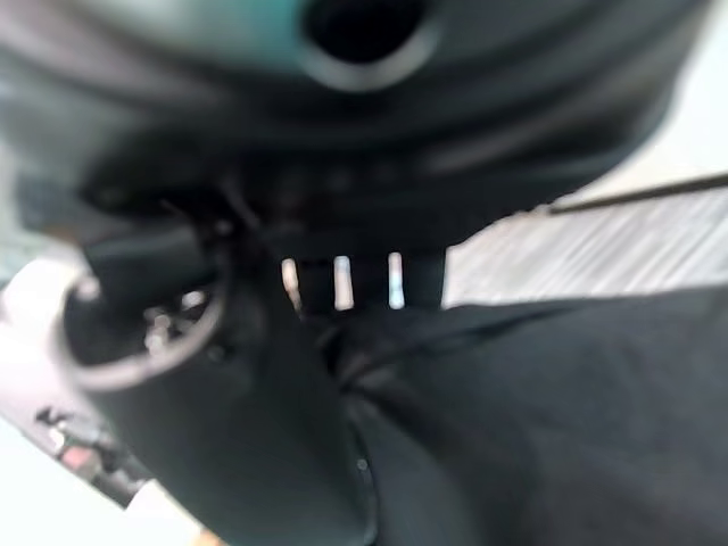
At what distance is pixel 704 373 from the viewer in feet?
0.286

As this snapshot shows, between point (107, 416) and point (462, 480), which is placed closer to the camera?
point (107, 416)

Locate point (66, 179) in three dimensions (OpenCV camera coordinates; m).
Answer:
(-0.042, -0.015, 0.048)

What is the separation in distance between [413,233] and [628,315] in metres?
0.080

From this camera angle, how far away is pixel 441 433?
85 millimetres

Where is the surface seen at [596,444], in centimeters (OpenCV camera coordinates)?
(5.5, 3.7, 8.0)

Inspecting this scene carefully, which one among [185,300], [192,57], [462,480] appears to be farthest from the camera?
[462,480]

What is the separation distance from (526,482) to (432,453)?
0.83 inches

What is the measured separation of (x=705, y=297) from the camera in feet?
0.328

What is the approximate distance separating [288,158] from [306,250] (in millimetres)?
21

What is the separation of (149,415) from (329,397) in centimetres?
3.2

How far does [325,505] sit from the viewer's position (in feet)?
0.235

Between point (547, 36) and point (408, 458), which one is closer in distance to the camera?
point (547, 36)

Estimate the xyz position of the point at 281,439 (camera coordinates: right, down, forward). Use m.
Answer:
(-0.015, 0.029, 0.063)

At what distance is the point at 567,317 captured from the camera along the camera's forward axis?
0.104 m

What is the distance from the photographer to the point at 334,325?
0.110m

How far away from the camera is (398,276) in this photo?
0.106m

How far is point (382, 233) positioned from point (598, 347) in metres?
0.075

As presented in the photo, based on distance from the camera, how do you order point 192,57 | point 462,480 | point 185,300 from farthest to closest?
1. point 462,480
2. point 185,300
3. point 192,57

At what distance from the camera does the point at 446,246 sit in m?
0.074

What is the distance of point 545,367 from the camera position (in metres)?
0.094

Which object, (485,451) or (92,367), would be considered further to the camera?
(485,451)
